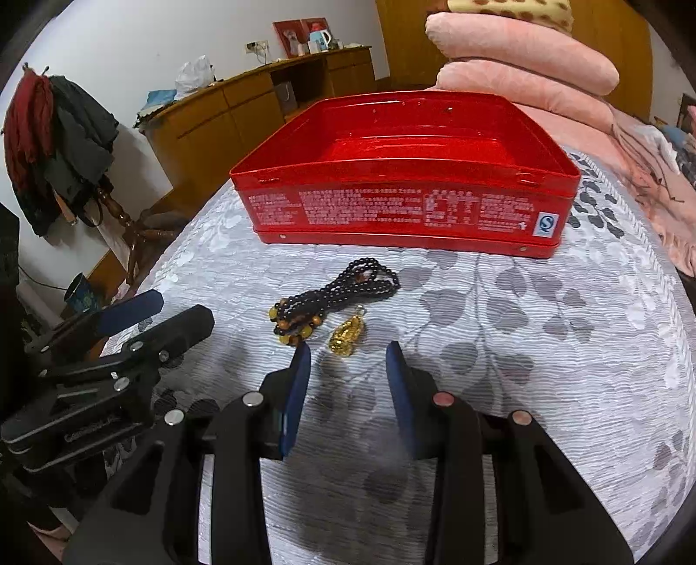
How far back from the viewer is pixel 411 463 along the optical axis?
0.10 meters

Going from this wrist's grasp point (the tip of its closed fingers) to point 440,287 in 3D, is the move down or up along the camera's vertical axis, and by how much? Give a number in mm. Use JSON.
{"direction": "up", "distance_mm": 35}

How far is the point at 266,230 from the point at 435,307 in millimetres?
143

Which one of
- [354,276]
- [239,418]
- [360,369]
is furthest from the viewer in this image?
[354,276]

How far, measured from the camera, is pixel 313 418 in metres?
0.12

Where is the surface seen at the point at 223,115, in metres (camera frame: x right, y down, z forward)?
(-0.732, -0.981, 1.196)

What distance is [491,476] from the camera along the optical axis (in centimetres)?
8.6

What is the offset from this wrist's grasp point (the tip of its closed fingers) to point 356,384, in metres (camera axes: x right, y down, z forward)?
(0.002, 0.015, 0.002)

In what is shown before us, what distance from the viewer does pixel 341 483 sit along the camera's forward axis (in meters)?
0.10

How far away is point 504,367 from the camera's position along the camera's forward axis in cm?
11.8

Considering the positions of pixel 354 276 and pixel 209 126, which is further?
pixel 209 126

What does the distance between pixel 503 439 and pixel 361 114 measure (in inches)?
14.70

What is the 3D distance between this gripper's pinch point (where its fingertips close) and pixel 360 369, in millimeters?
11

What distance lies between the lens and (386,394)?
0.12 m

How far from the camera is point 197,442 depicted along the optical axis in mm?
62

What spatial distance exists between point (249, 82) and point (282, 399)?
181.2cm

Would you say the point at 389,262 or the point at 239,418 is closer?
the point at 239,418

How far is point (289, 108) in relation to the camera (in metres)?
1.59

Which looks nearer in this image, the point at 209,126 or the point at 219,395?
the point at 219,395

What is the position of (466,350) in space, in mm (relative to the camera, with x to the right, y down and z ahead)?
(63, 35, 131)

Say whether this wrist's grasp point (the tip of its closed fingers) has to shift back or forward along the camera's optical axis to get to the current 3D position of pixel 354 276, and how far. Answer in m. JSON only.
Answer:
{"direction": "forward", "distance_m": 0.035}

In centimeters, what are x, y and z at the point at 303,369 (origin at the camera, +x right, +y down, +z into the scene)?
(-1.9, 3.5, 10.4)

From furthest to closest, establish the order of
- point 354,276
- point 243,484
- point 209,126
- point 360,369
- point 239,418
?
point 209,126, point 354,276, point 360,369, point 239,418, point 243,484

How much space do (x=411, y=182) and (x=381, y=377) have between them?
109 millimetres

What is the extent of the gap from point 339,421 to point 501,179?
0.16 metres

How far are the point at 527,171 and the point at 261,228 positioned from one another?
0.19 meters

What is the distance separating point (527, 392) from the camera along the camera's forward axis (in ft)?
0.35
